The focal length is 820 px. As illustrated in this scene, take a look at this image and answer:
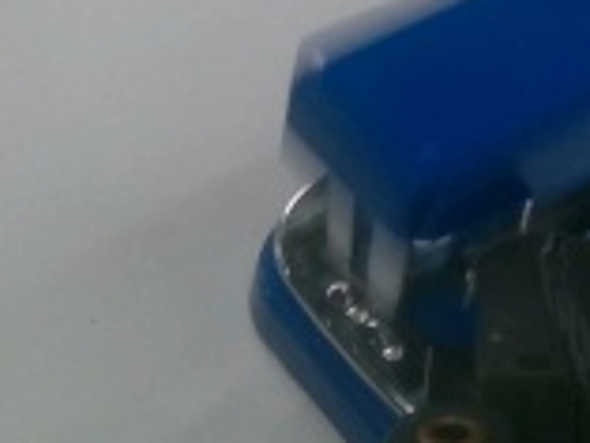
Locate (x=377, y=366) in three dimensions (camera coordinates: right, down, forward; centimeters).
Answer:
(1.1, 1.9, 10.8)

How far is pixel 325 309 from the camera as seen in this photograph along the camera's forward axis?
118 millimetres

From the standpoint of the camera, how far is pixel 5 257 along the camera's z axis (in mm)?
150

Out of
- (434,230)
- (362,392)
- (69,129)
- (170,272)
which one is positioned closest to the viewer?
(434,230)

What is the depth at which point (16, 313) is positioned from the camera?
142 mm

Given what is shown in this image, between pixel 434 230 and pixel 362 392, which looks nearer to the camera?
pixel 434 230

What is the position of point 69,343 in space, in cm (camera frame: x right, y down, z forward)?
(-3.4, 2.0, 13.8)

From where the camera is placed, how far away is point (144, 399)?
13.1 cm

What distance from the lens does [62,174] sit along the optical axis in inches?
6.32

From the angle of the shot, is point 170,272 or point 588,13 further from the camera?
point 170,272

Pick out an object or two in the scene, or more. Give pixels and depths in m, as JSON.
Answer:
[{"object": "stapler", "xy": [573, 88], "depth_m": 0.092}]

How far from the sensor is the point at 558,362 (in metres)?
0.075

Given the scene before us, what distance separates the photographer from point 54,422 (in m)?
0.130

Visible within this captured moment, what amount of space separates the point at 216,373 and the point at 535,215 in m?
0.062

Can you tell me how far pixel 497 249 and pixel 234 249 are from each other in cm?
6.5

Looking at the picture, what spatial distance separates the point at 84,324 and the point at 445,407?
81 millimetres

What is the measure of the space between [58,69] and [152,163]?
3.3 centimetres

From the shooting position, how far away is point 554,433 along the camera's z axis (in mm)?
73
